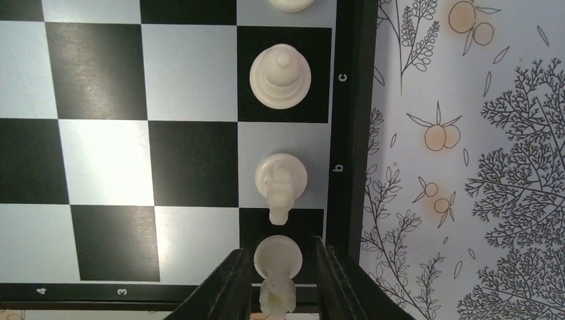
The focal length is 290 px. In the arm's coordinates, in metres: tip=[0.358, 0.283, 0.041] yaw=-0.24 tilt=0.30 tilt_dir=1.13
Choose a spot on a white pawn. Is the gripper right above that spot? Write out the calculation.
White pawn: pixel (279, 73)
Where the gripper would land: (288, 252)
Offset right in the picture ≈ -0.002 m
Offset up in the picture ≈ 0.061 m
Picture right, in the arm's axes = (cos(yaw), sin(yaw)) = (cos(-0.24), sin(-0.24)) = (0.971, -0.238)
Picture up, in the arm's axes = (-sin(yaw), cos(yaw)) = (0.238, 0.971)
Move = offset right × picture right + offset up × picture up = -0.002 × (0.971, -0.238) + 0.061 × (0.238, 0.971) = (0.013, 0.060) m
Goal = tip + move = (0.358, 0.283) + (0.013, 0.060) = (0.371, 0.343) m
Length of the move = √(0.013² + 0.060²) = 0.061 m
Lined up (within 0.02 m)? 0.061 ≥ 0.02, so no
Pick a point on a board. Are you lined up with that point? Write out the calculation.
Board: pixel (140, 131)
Where the gripper would land: (288, 252)
Offset right in the picture ≈ -0.051 m
Offset up in the picture ≈ 0.045 m
Picture right, in the arm's axes = (cos(yaw), sin(yaw)) = (cos(-0.24), sin(-0.24)) = (0.971, -0.238)
Picture up, in the arm's axes = (-sin(yaw), cos(yaw)) = (0.238, 0.971)
Move = offset right × picture right + offset up × picture up = -0.051 × (0.971, -0.238) + 0.045 × (0.238, 0.971) = (-0.039, 0.056) m
Goal = tip + move = (0.358, 0.283) + (-0.039, 0.056) = (0.319, 0.339) m
Length of the move = √((-0.039)² + 0.056²) = 0.068 m
Lined up (within 0.02 m)? 0.068 ≥ 0.02, so no
